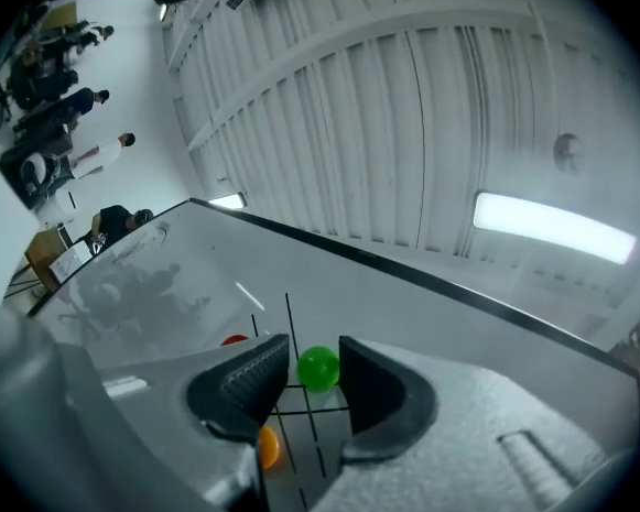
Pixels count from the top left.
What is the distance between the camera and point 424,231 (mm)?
1265

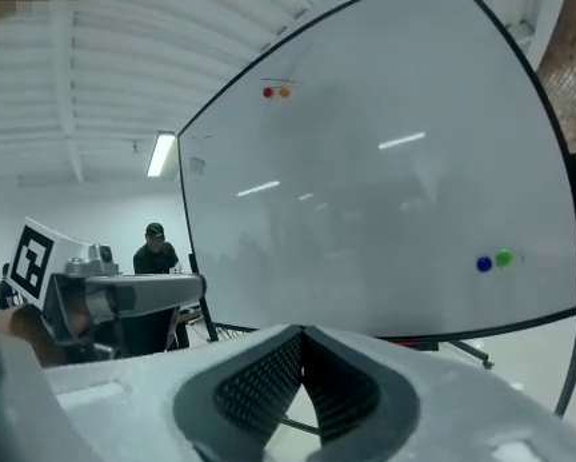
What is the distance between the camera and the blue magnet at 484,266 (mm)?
283

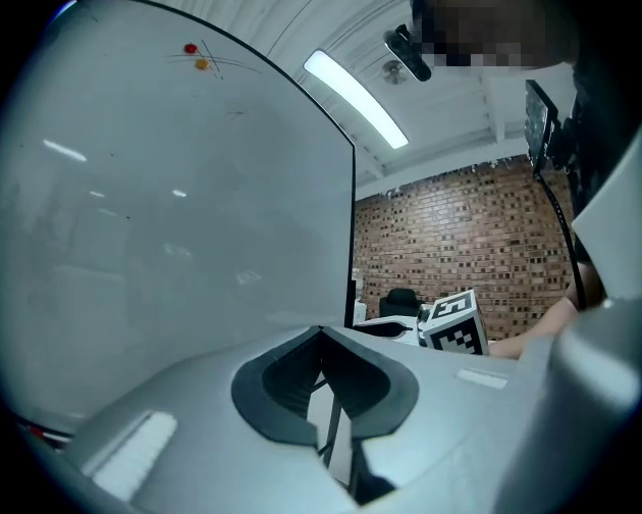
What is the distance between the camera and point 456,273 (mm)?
1283

